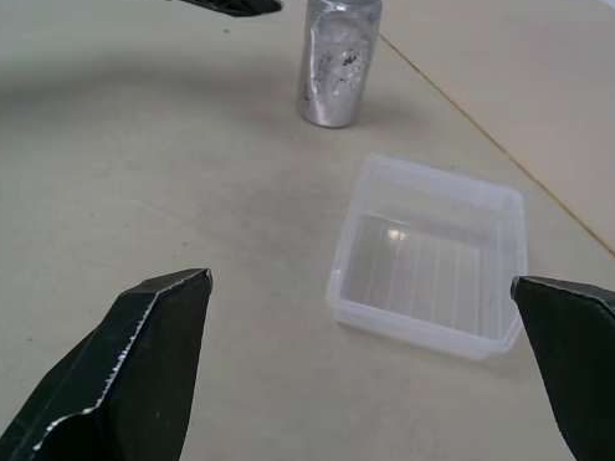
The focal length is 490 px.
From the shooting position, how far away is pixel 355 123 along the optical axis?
0.400 metres

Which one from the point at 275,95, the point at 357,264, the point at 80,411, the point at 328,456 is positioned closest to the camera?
the point at 80,411

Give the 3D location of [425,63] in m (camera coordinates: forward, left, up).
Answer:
(0.483, -0.115, 0.163)

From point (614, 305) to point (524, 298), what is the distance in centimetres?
2.6

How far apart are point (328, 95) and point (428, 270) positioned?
15.4cm

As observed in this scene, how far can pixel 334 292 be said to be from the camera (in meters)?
0.269

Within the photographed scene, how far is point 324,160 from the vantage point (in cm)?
36.2

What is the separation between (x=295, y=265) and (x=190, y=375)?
0.201 meters

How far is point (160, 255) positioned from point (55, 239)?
6.0 cm

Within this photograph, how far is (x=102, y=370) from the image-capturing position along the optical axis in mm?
63

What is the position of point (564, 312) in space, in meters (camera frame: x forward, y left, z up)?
(0.083, -0.044, -0.014)

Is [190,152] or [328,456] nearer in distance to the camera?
[328,456]

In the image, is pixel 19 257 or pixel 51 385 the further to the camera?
pixel 19 257

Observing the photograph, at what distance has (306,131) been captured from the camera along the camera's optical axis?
1.259ft

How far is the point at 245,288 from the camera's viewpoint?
0.275 m

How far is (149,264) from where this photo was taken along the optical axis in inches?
10.99

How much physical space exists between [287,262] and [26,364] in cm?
14.0

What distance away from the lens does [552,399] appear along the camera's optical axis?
89mm

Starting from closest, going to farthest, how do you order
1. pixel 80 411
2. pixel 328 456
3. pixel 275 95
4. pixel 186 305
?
pixel 80 411 → pixel 186 305 → pixel 328 456 → pixel 275 95

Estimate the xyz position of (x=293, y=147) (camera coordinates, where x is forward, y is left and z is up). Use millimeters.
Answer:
(368, 10, 61)

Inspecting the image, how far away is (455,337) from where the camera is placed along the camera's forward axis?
25.3 centimetres

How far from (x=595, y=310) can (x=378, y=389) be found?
7.12 inches

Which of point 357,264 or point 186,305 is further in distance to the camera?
point 357,264
